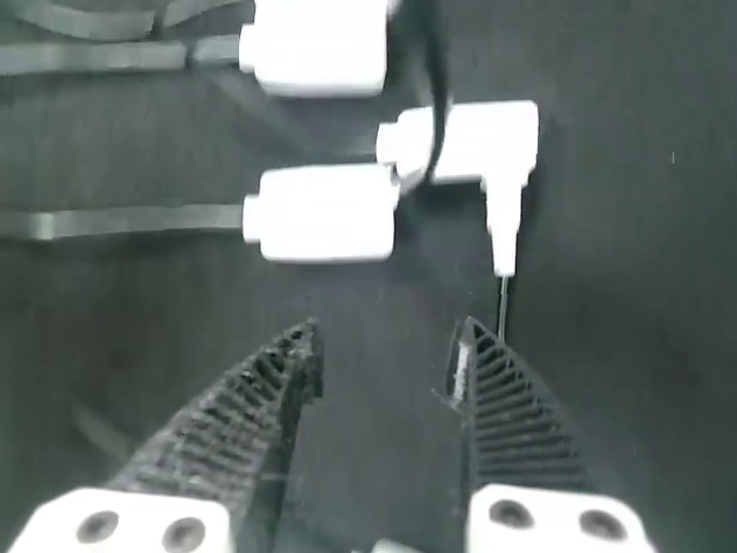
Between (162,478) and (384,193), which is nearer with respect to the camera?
(162,478)

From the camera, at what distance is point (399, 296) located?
208 mm

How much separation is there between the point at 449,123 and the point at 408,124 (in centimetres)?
1.4

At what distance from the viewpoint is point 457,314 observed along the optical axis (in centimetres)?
20.8

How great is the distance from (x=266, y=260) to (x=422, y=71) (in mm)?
97

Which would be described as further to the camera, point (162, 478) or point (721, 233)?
point (721, 233)

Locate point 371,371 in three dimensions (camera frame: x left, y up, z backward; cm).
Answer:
(-0.1, -3.7, -20.7)

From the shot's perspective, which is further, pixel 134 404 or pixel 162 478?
pixel 134 404

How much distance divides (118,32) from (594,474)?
226 mm

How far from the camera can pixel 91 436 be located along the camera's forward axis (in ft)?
0.680

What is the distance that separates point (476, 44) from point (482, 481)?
179 mm

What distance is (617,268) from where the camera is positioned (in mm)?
207

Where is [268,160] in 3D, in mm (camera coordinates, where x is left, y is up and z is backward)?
(40, 46, -209)

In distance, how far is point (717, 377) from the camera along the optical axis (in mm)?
206

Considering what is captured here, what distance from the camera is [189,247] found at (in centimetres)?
20.9

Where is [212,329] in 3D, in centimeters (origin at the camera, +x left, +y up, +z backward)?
(6.1, -2.1, -20.8)

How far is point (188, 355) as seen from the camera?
208 millimetres

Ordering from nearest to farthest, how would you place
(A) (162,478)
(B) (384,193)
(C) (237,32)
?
1. (A) (162,478)
2. (B) (384,193)
3. (C) (237,32)

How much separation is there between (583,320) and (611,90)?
9.1 centimetres

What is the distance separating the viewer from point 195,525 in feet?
0.245

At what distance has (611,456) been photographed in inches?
8.11

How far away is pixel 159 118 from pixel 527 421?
182 mm

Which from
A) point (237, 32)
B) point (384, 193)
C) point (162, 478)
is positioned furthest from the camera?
point (237, 32)
